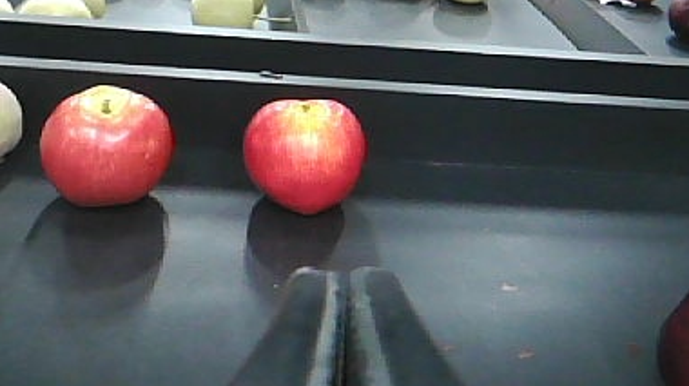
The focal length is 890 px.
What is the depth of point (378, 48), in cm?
92.6
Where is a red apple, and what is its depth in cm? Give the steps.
Pixel: (303, 149)
Endpoints: (243, 156), (363, 156)
Span in the image = 363 − 243 = 120 px
Physical span ≈ 9.7 cm
Depth = focal length × physical span ÷ span in the image = 890 × 9.7 ÷ 120 = 71.9 cm
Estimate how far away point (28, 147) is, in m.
0.80
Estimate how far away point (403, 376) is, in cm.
8.8
